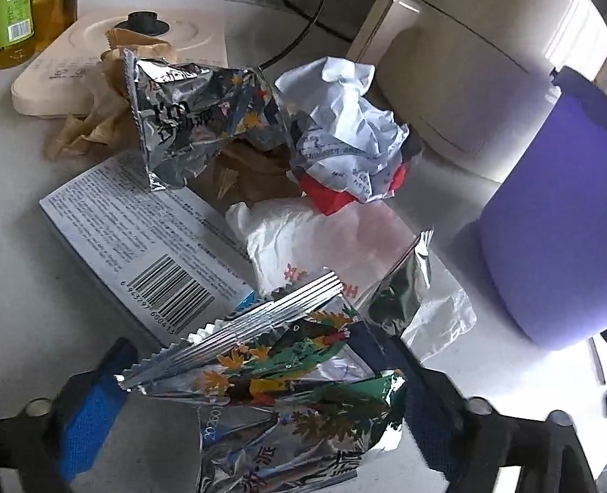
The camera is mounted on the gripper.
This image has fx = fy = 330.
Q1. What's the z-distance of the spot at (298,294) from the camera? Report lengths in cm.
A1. 10.5

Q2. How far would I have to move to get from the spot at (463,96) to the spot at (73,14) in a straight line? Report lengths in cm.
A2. 41.3

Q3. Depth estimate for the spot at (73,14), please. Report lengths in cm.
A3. 22.6

